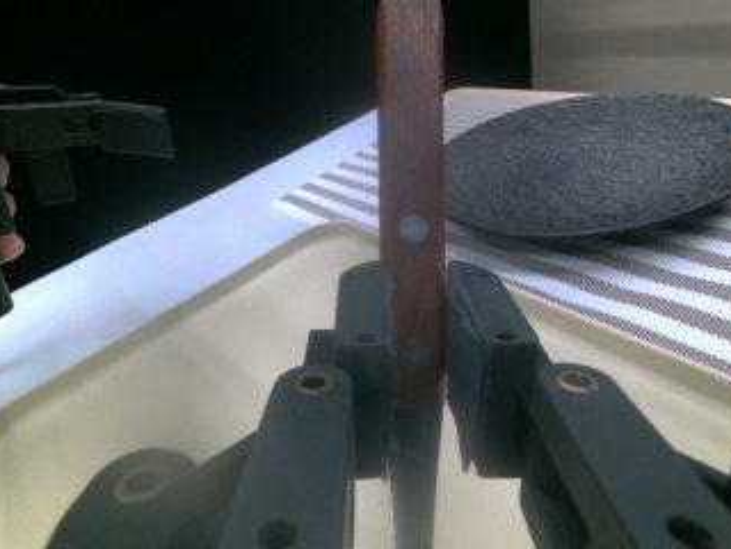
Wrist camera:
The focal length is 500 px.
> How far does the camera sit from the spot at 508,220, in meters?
0.297 m
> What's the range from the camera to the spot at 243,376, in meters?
0.267 m
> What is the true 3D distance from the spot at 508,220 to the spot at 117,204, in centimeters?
61.8 cm
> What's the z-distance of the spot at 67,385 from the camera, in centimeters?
29.3 cm
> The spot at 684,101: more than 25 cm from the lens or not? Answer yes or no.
yes
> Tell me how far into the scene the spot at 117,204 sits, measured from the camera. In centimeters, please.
72.0 cm
